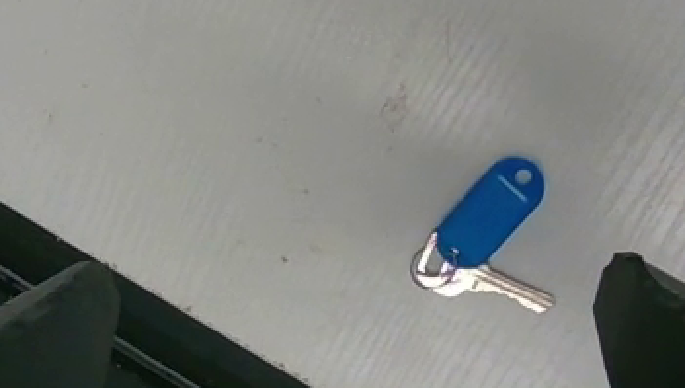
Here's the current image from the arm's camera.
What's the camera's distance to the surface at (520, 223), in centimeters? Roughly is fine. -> 31 centimeters
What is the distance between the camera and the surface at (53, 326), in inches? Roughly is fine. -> 5 inches
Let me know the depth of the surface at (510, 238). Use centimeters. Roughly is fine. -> 32 centimeters
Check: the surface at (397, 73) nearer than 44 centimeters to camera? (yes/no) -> Yes
